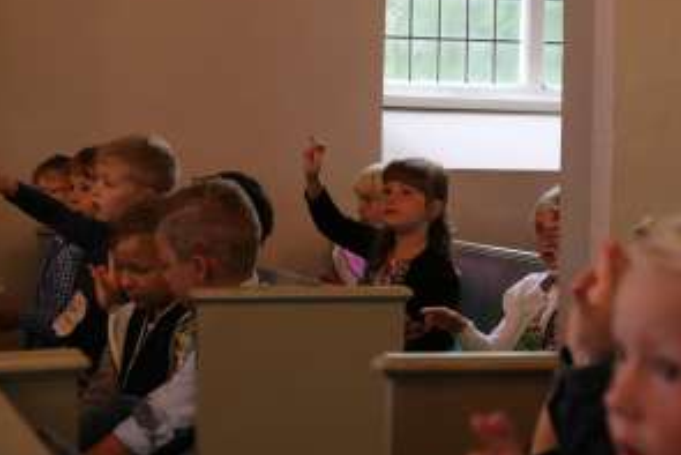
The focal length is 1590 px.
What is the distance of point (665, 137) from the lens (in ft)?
12.2

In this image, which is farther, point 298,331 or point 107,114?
point 107,114

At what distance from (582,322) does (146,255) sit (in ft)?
6.91

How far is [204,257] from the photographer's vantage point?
3.95m

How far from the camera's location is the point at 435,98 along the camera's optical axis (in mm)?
8508

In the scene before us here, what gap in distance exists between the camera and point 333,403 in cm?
382

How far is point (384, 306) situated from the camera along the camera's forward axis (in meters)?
3.81

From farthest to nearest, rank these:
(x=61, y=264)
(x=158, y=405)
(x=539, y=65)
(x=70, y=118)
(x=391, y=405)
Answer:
(x=539, y=65) > (x=70, y=118) > (x=61, y=264) > (x=158, y=405) > (x=391, y=405)

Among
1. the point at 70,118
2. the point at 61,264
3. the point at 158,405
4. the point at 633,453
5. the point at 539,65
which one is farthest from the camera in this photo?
the point at 539,65

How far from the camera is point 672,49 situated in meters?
3.69

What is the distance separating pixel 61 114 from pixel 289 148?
3.46 feet

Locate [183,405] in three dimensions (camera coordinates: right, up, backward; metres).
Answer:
(-0.38, -0.43, -3.84)

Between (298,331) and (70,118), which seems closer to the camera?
(298,331)

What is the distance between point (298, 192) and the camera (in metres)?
7.42

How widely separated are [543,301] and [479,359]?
175 cm

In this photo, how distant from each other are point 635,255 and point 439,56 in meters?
7.29

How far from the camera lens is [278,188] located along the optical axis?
740cm

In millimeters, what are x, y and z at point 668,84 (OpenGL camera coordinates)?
(767, 335, -3692)

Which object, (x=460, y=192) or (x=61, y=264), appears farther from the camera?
(x=460, y=192)

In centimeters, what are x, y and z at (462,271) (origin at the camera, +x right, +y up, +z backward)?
(51, -18, -667)

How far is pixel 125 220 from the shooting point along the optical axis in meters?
4.31

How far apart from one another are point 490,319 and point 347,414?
8.57 ft

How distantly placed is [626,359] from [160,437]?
8.03ft
